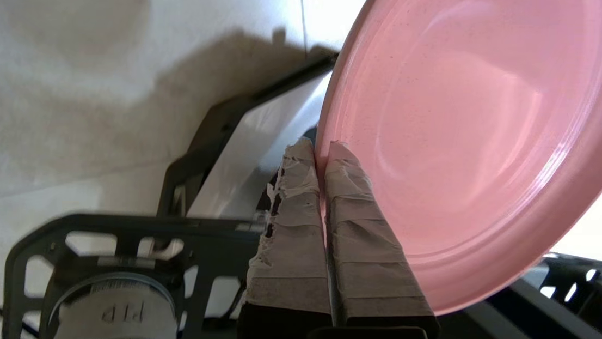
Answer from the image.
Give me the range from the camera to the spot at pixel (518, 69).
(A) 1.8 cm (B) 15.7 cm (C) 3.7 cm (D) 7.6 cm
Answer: B
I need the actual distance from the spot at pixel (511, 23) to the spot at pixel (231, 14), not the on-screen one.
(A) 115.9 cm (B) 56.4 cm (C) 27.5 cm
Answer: B
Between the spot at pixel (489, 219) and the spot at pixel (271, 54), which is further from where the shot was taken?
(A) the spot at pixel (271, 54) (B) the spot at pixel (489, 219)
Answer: A
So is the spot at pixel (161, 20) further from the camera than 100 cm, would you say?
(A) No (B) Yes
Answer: A
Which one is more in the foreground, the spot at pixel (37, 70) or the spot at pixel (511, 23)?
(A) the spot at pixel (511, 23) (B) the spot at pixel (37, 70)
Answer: A
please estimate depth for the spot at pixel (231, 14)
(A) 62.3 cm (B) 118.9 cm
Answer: A
